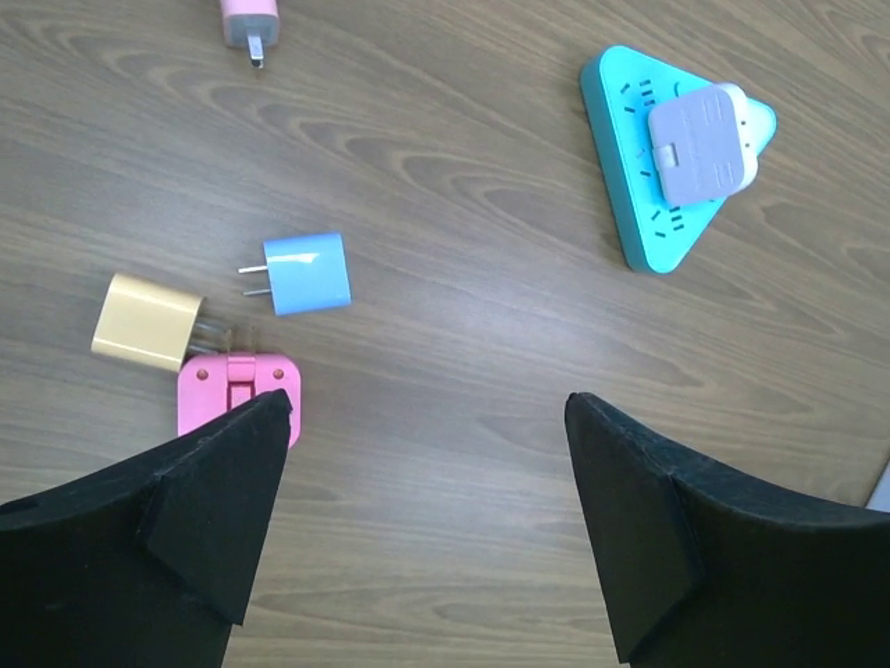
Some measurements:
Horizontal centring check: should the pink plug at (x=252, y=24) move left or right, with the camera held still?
right

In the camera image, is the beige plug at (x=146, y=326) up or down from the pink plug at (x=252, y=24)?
down

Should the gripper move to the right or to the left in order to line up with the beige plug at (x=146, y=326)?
left

